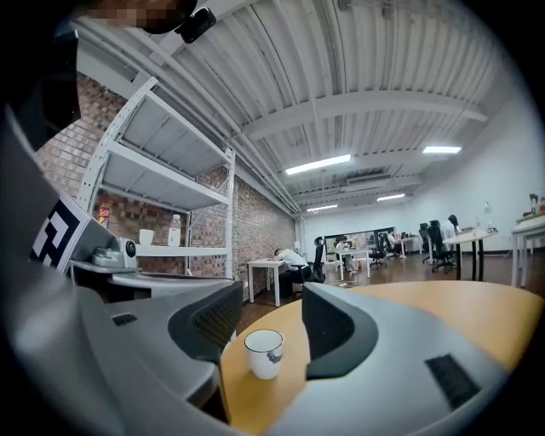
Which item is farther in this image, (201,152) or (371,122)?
(371,122)

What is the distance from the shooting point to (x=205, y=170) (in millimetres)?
1197

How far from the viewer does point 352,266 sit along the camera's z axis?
331.2 centimetres

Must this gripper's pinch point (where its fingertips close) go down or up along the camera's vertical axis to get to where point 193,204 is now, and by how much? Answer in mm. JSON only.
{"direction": "up", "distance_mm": 166}

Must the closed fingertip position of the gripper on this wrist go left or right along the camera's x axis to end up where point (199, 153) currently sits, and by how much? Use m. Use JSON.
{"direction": "left", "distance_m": 0.619}

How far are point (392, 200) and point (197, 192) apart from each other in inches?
221.84

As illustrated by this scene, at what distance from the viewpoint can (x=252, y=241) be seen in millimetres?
2384

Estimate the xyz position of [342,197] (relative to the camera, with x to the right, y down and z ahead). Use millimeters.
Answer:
(2516, -734, 4249)

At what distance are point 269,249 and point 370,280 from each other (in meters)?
2.44

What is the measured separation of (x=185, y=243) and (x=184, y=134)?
3.298 feet

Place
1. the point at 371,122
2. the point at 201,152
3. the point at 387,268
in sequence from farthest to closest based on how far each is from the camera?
1. the point at 387,268
2. the point at 371,122
3. the point at 201,152

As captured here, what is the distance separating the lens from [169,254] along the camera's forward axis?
1.745ft

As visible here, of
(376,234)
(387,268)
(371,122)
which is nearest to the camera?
(371,122)

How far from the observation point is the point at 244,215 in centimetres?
226.6

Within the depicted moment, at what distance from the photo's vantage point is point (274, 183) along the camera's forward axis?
3.14 metres

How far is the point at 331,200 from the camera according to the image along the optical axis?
443.9 cm

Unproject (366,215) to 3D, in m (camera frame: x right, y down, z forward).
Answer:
(3.344, -0.059, 3.981)

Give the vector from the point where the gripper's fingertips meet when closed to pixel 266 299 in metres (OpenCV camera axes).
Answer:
(-0.093, 1.377, 1.913)

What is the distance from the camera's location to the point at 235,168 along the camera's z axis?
2127 mm

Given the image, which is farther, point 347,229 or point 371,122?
point 347,229

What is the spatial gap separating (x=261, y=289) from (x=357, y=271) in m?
2.78

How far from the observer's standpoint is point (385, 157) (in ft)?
7.19

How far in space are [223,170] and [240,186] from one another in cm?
46.1

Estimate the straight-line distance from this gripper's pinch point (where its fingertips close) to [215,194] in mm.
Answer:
919

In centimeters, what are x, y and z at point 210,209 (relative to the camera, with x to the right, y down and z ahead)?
(-80.4, -11.0, 157.0)

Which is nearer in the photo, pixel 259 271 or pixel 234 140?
pixel 234 140

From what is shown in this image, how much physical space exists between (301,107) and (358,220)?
4.10 meters
